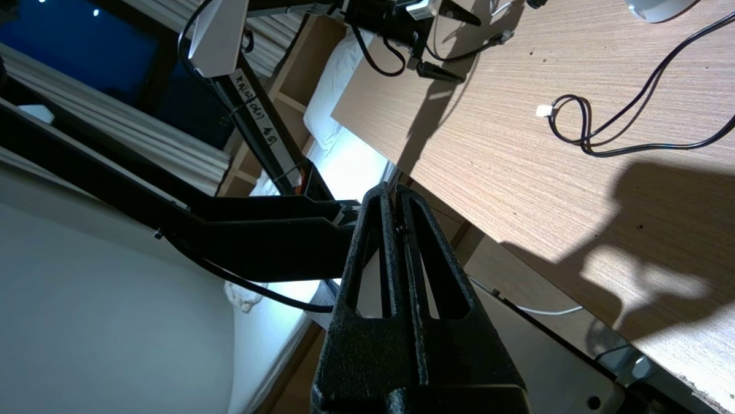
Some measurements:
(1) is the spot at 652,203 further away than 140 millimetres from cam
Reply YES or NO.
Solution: YES
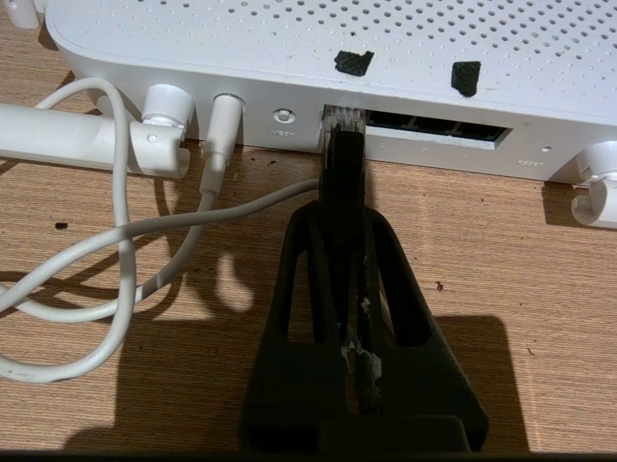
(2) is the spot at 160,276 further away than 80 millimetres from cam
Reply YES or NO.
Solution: YES
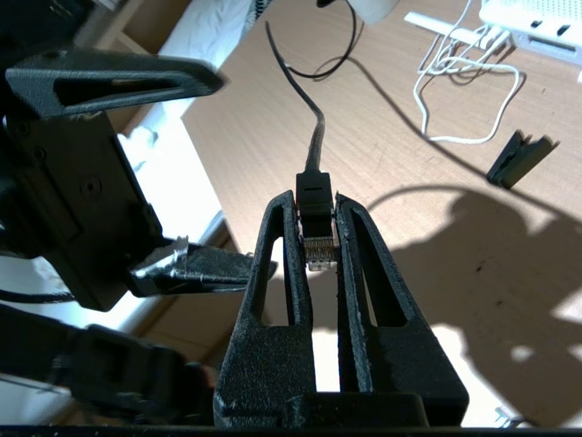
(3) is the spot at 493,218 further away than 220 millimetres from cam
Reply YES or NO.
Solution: YES
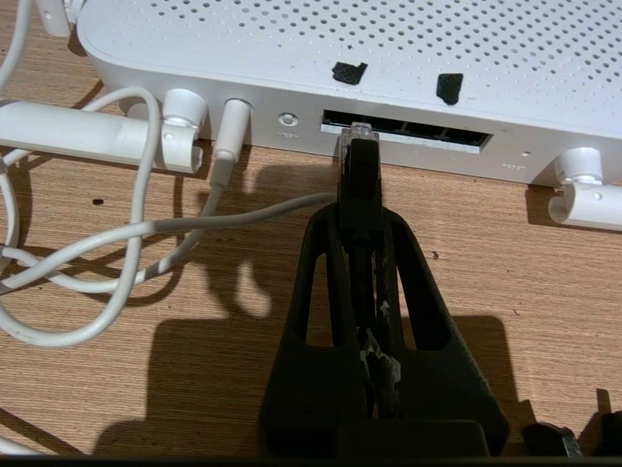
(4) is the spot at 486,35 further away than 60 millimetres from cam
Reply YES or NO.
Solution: YES
